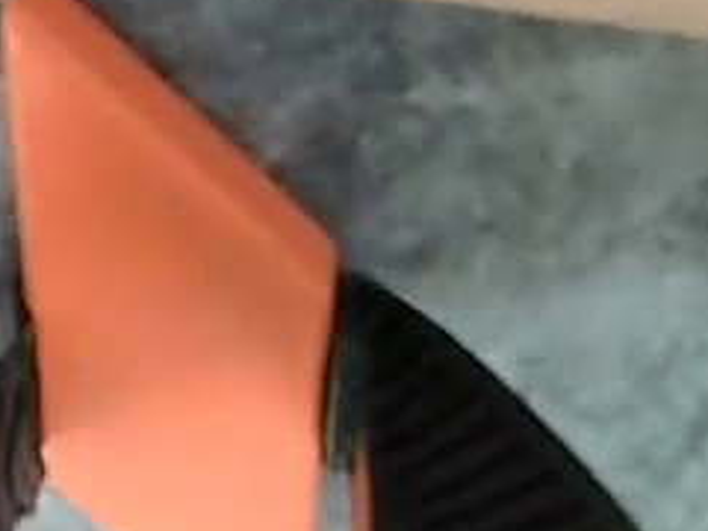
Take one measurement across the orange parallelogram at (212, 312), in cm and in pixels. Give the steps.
Actual size ≈ 2.4 cm
Edges: (38, 329), (334, 301)
Apparent size = √((334 - 38)² + (329 - 301)²) = 297 px
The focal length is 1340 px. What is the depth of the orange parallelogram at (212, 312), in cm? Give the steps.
Depth = focal length · actual size / apparent size = 1340 · 2.4 / 297 = 10.8 cm
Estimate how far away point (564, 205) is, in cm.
11.2
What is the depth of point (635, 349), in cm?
12.3
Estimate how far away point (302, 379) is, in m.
0.11
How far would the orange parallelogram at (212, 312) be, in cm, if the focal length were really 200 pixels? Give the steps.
Depth = focal length · actual size / apparent size = 200 · 2.4 / 297 = 1.6 cm
